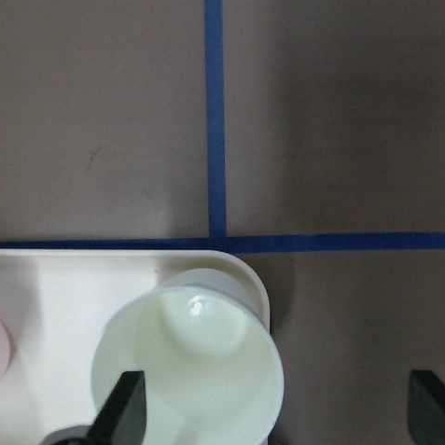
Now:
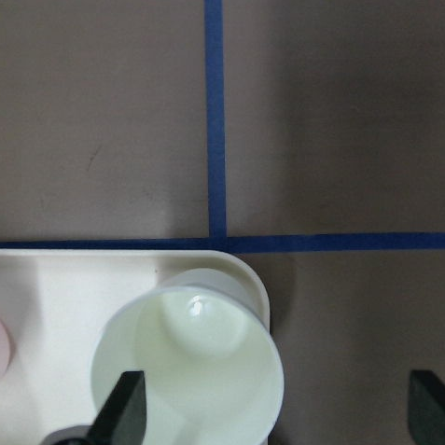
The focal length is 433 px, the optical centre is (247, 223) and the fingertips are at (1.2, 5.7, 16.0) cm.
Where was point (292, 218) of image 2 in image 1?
[292, 218]
